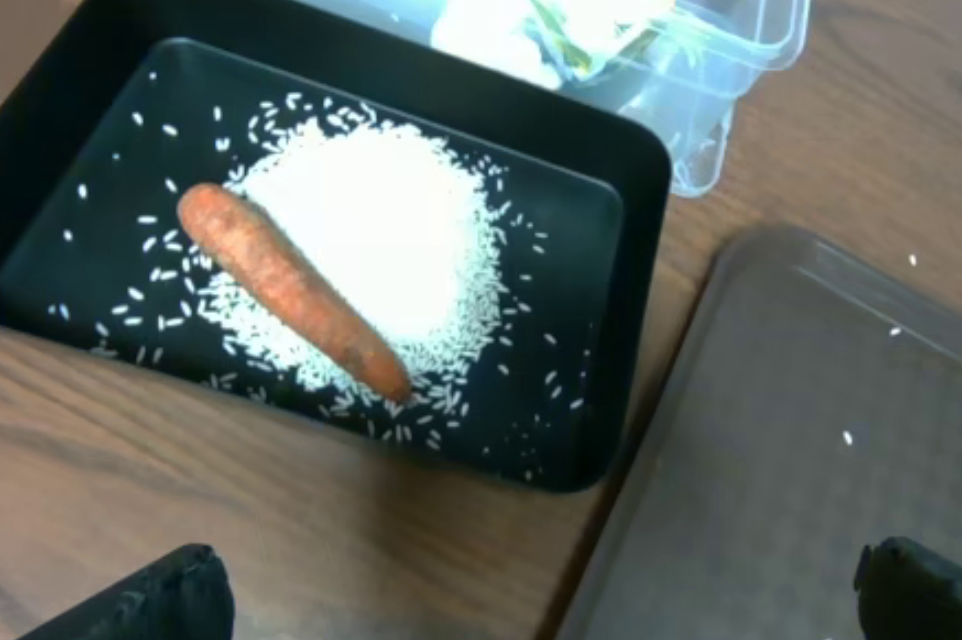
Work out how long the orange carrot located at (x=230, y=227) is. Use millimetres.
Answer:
Around 126 mm long.
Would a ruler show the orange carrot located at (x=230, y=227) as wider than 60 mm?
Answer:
nope
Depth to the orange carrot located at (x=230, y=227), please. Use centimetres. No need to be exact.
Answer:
29 cm from the camera.
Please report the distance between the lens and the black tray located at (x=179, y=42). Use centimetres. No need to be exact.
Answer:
About 36 cm.
